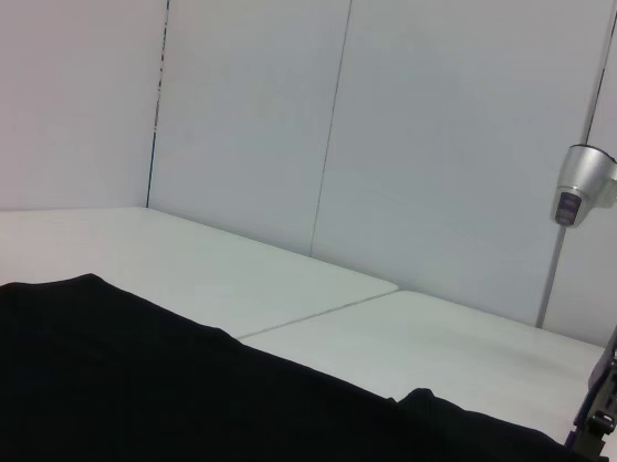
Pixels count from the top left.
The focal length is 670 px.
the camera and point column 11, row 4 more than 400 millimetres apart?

Yes.

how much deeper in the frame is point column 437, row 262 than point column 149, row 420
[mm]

519 millimetres.

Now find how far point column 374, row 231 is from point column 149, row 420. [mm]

626 millimetres.

